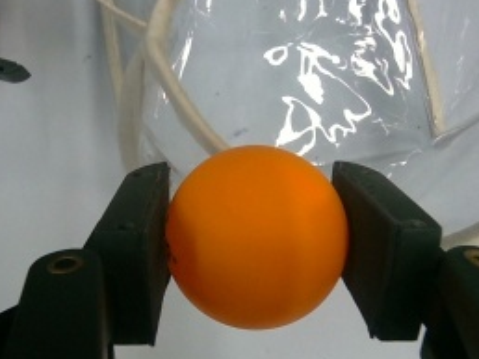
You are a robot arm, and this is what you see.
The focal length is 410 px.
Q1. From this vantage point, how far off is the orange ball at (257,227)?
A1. About 8.6 cm

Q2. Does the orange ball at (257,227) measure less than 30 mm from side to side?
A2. Nope

